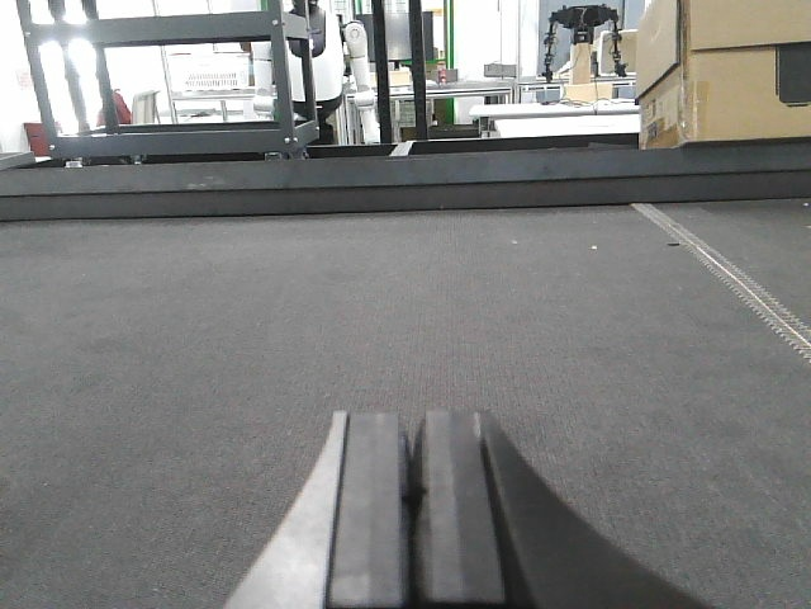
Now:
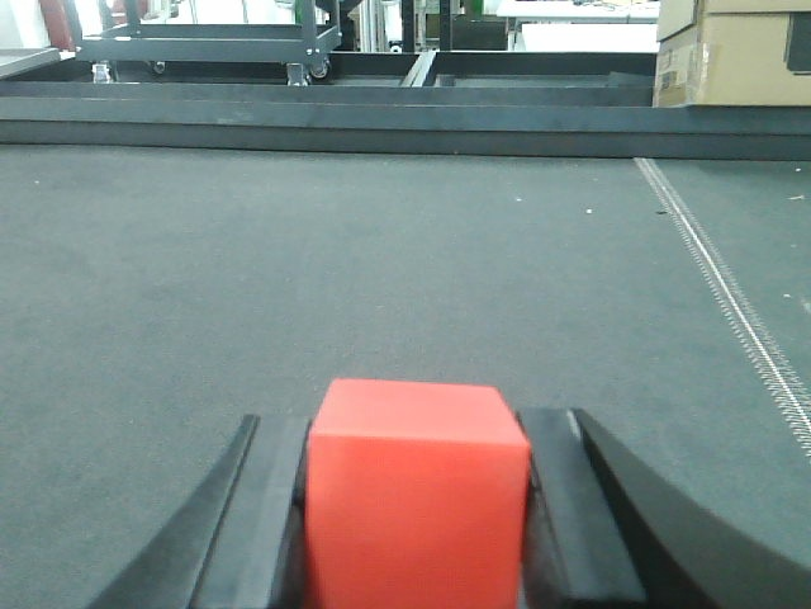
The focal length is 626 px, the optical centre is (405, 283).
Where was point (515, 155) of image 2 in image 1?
[505, 207]
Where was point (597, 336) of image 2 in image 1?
[631, 360]
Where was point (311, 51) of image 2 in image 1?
[289, 139]
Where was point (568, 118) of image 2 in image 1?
[558, 165]
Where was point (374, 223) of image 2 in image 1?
[357, 270]
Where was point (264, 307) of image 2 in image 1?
[228, 352]
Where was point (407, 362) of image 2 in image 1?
[404, 398]
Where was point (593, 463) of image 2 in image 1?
on the gripper
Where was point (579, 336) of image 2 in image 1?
[610, 361]
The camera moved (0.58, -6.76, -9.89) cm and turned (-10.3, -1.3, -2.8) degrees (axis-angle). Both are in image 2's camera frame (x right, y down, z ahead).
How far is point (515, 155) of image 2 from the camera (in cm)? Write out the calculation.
In image 1: (505, 207)
Lens distortion: small
Without the rotation = (505, 207) rotated by (10.3, 1.3, 2.8) degrees = (530, 94)
Disparity in y = 94 − 155 = -61 px
Pixels from centre = 94 − 283 = -189 px
Depth = (focal length × move down − pixels from centre × move ahead) ÷ disparity = (626 × (-6.76) − (-189) × (-9.89)) ÷ (-61) = (-4231.76 − 1869.21) ÷ (-61) = -6100.97 ÷ (-61) = 100.0 cm
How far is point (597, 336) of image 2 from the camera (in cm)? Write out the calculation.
In image 1: (631, 360)
Lens distortion: small
Without the rotation = (631, 360) rotated by (10.3, 1.3, 2.8) degrees = (644, 259)
Disparity in y = 259 − 336 = -77 px
Pixels from centre = 259 − 283 = -24 px
Depth = (focal length × move down − pixels from centre × move ahead) ÷ disparity = (626 × (-6.76) − (-24) × (-9.89)) ÷ (-77) = (-4231.76 − 237.36) ÷ (-77) = -4469.12 ÷ (-77) = 58.0 cm
